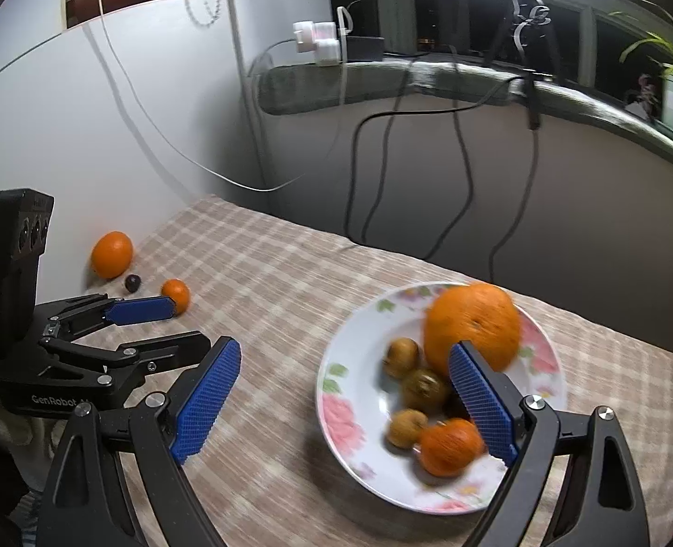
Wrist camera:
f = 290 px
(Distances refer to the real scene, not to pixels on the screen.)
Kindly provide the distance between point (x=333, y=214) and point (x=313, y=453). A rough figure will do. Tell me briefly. ~42 cm
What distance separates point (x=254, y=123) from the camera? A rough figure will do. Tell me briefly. 49 cm, roughly.
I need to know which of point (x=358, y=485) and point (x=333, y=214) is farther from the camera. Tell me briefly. Looks like point (x=333, y=214).
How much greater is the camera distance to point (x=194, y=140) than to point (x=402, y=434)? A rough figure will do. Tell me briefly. 26 cm, approximately.
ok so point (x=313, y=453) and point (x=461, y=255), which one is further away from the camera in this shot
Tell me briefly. Looks like point (x=461, y=255).
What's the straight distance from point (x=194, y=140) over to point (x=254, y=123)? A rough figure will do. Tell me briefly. Somewhere around 13 cm.
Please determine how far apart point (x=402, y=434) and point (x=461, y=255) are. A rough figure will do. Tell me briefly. About 32 cm.
